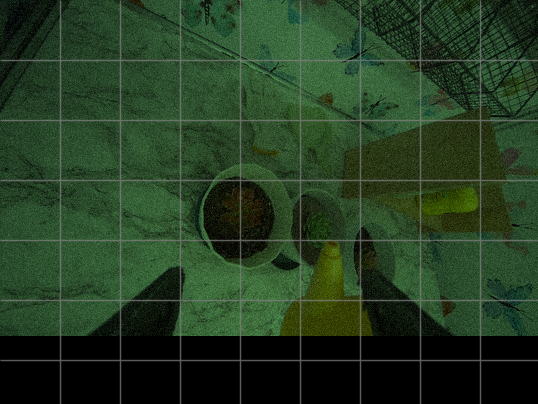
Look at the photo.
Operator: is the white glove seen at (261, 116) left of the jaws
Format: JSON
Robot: {"result": true}
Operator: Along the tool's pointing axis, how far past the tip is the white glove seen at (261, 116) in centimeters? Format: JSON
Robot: {"result_cm": 40.7}
